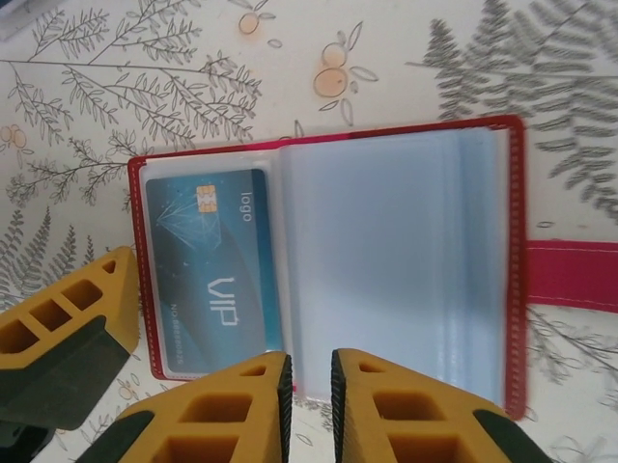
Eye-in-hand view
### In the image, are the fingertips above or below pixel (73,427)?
Above.

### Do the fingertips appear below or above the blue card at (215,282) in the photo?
Below.

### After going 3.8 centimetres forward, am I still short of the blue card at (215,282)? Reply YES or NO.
YES.

